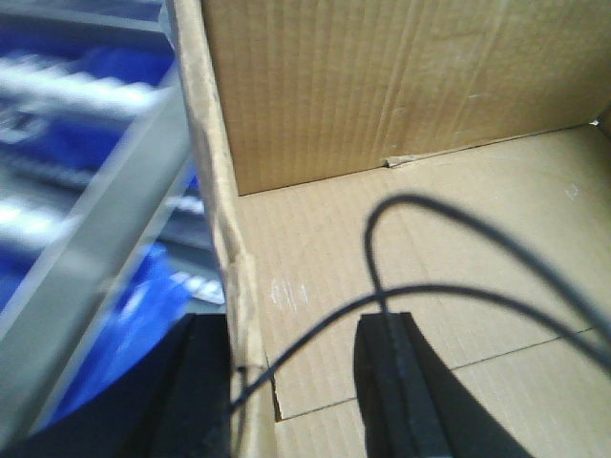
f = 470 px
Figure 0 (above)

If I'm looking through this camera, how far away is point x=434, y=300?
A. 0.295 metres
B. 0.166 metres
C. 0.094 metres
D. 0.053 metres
A. 0.295 metres
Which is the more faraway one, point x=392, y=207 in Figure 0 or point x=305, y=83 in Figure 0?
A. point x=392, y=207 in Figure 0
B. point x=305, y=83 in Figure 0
A. point x=392, y=207 in Figure 0
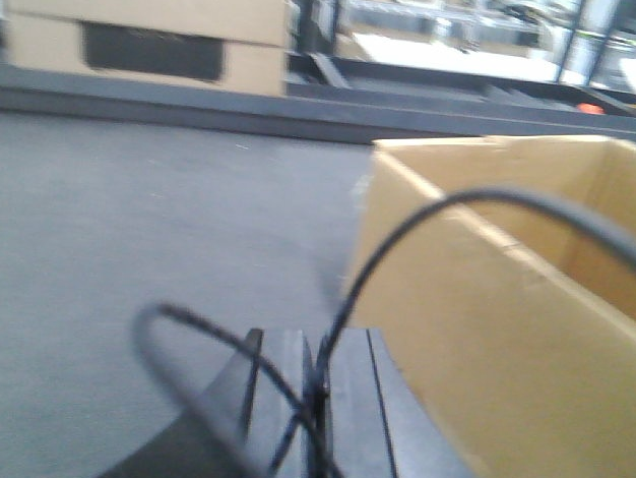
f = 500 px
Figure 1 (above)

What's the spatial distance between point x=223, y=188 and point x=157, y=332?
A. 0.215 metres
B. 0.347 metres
B. 0.347 metres
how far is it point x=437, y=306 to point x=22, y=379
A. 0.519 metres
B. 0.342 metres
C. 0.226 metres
B. 0.342 metres
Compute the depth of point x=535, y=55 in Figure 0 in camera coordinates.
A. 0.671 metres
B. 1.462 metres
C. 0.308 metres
C. 0.308 metres
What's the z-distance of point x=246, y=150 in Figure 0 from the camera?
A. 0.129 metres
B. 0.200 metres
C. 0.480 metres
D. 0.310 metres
D. 0.310 metres
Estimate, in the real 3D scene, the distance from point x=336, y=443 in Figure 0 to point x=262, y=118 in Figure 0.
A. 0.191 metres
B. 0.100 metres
A. 0.191 metres
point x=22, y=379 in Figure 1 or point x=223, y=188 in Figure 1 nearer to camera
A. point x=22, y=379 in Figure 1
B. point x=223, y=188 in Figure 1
A. point x=22, y=379 in Figure 1
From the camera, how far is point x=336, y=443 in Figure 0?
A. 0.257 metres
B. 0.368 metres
A. 0.257 metres
